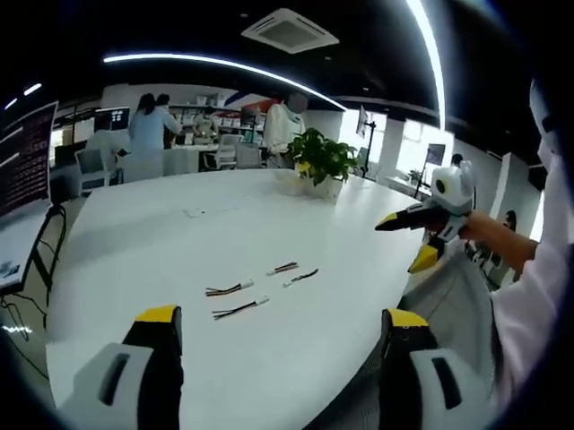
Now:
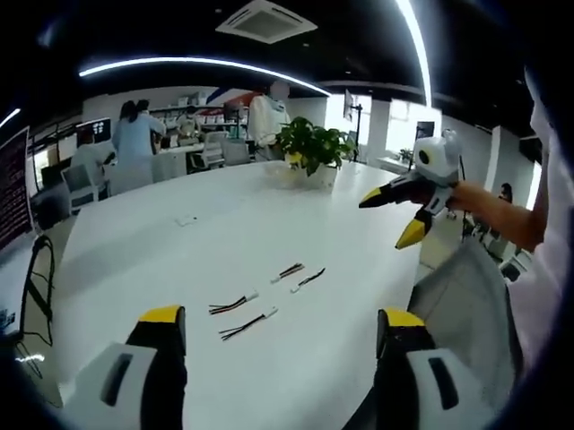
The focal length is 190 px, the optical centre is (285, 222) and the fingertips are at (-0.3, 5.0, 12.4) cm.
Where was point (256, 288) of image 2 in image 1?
[252, 278]
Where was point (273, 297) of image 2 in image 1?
[266, 288]
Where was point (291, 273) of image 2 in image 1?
[285, 270]
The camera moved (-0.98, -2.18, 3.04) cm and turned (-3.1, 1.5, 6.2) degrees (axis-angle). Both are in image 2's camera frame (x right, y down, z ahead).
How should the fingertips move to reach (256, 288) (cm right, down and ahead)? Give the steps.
Same point in image 1: (252, 278)
Lens distortion: small
Without the rotation = (252, 278) rotated by (3.1, -1.5, -6.2) degrees = (253, 271)
Shift in y = 271 - 288 = -17 px
Pixels from centre = 271 - 222 = 49 px
Depth = (focal length * move down - pixels from centre * move ahead) / shift = (190 * (-2.18) - 49 * 3.04) / (-17) = (-414.2 - 148.96) / (-17) = -563.16 / (-17) = 33.1 cm
Right of the camera ≈ -5.4 cm
Down from the camera ≈ 12.0 cm
From the fingertips = (right, down, depth) - fingertips = (-5.4, 12.0, 33.1) - (-0.3, 5.0, 12.4) = (-5.1, 7.0, 20.7) cm
Between the fingers? no
